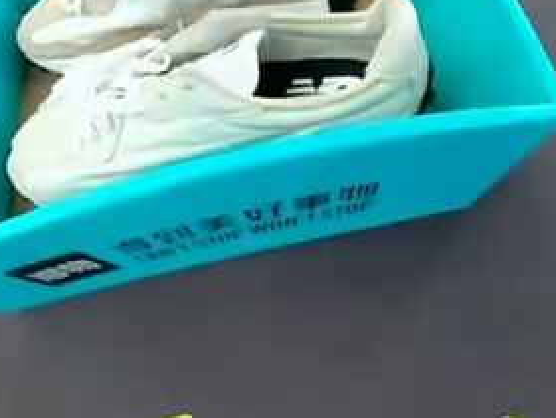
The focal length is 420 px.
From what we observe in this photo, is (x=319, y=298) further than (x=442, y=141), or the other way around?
(x=319, y=298)

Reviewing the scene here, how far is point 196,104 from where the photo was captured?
20.1 centimetres

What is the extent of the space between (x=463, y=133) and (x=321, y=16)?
117mm

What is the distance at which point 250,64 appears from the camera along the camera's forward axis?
198 millimetres

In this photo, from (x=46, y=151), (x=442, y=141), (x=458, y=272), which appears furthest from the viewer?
(x=458, y=272)

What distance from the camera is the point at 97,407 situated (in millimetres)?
261

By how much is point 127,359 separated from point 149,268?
0.071 meters

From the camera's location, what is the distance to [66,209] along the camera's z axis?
0.155 m

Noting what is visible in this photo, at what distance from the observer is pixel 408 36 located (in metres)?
0.182

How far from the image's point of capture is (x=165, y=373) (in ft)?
0.866

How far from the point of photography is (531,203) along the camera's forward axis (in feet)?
0.903

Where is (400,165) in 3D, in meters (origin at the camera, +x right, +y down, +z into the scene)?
(0.053, -0.020, 0.176)

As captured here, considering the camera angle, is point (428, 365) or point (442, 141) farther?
point (428, 365)

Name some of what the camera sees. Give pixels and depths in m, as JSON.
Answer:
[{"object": "shoebox", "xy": [222, 210], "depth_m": 0.190}]

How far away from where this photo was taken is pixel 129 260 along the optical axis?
23.3 centimetres

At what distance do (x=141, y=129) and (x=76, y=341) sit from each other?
172mm

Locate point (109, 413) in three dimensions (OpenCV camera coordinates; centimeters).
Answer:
(-12.8, 14.0, 25.9)

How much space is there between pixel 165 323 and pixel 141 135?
133mm
